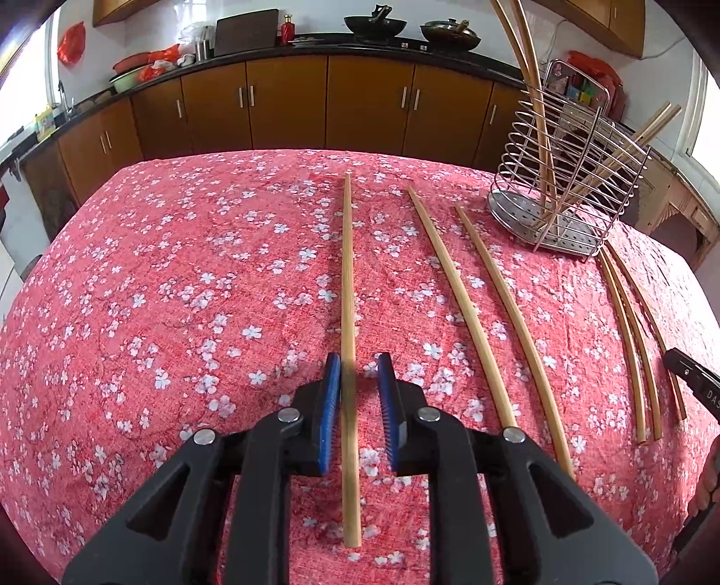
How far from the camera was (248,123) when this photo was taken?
109.7 centimetres

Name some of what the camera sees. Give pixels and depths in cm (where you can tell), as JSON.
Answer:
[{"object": "red floral tablecloth", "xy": [179, 293], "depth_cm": 14.8}, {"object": "wire utensil holder", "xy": [572, 179]}]

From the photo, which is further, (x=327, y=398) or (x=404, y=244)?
(x=404, y=244)

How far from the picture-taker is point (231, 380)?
0.12m

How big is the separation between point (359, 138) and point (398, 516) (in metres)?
1.37

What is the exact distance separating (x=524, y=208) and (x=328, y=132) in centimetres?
118.7

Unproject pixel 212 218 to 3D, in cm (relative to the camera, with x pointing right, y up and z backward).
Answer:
(-12.0, 6.0, -19.9)

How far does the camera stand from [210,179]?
0.791 ft

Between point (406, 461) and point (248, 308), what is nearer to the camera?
point (406, 461)

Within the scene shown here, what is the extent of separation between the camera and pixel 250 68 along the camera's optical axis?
87.2cm

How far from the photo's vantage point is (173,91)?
88.4 centimetres

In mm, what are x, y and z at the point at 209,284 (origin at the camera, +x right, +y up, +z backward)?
(-93, 5, -155)

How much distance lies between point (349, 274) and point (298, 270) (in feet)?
0.10

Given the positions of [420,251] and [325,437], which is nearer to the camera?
[325,437]

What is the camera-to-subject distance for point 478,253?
7.63 inches

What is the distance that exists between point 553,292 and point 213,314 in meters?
0.23

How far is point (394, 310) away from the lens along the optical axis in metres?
0.15

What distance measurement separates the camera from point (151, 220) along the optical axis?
197 millimetres
